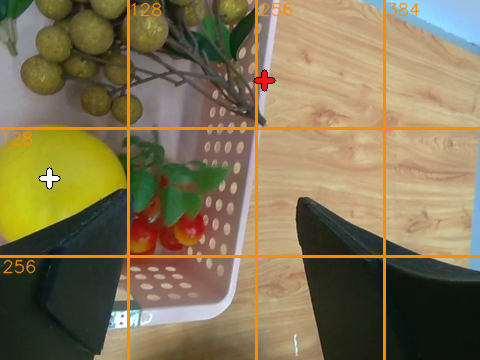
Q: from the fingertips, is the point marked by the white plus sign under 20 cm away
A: Yes.
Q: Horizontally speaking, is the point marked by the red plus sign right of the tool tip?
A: Yes.
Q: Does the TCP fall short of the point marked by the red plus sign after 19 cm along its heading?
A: No.
